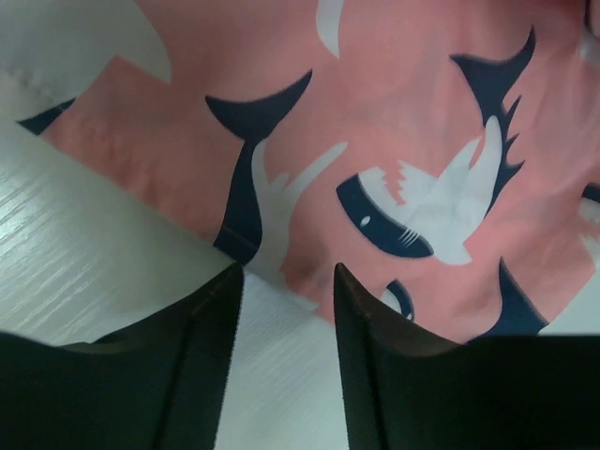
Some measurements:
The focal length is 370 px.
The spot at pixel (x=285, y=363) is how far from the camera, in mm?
175 millimetres
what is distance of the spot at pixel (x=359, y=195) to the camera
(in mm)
165 millimetres
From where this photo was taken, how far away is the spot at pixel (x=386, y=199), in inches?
6.8 inches
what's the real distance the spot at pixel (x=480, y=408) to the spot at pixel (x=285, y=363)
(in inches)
6.0 inches
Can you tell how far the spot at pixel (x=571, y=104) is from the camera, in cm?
21.0 centimetres
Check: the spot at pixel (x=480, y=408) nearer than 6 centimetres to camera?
Yes
